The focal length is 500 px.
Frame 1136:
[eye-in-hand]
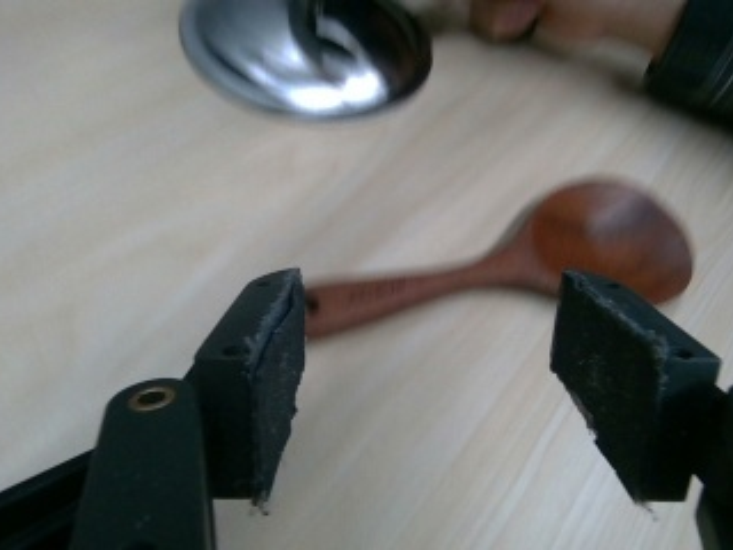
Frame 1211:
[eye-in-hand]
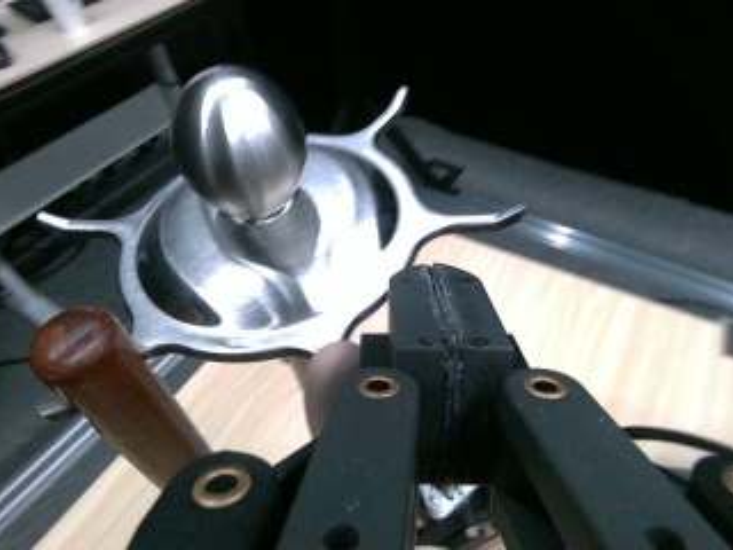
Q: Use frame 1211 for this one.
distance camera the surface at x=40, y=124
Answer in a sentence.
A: The surface at x=40, y=124 is at a depth of 160.2 cm.
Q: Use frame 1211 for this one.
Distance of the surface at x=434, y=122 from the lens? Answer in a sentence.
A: Seen from the camera, the surface at x=434, y=122 lies at a depth of 174.5 cm.
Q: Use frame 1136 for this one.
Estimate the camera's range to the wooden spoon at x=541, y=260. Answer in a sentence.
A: The wooden spoon at x=541, y=260 sits 22.6 cm from the camera.
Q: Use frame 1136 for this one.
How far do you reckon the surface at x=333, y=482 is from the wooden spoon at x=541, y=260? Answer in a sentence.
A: Measured point to point, the surface at x=333, y=482 and the wooden spoon at x=541, y=260 are 13.2 cm apart.
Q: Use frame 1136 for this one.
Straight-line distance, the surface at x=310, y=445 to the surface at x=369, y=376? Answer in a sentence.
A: The Euclidean distance from the surface at x=310, y=445 to the surface at x=369, y=376 measures 3.5 cm.
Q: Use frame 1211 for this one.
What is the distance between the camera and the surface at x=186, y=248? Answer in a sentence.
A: Measured from the camera, the surface at x=186, y=248 is 13.2 cm away.
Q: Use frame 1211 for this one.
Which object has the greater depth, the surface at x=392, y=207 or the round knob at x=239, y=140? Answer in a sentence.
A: Of the surface at x=392, y=207 and the round knob at x=239, y=140, the one sitting further away is the surface at x=392, y=207.
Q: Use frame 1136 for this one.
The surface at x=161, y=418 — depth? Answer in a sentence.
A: The z-distance from the camera to the surface at x=161, y=418 is 6.5 cm.
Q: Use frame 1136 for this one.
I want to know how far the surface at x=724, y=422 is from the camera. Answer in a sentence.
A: Measured from the camera, the surface at x=724, y=422 is 6.6 cm away.
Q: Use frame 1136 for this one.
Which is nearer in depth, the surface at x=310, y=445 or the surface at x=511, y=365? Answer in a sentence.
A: When the surface at x=310, y=445 and the surface at x=511, y=365 are compared by distance to the camera, the closer is the surface at x=310, y=445.
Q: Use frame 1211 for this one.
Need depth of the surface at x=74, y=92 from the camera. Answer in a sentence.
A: The depth of the surface at x=74, y=92 is 163.6 cm.
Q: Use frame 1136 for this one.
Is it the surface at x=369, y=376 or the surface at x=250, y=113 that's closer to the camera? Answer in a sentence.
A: Between the surface at x=369, y=376 and the surface at x=250, y=113, the one closer to the camera is the surface at x=369, y=376.
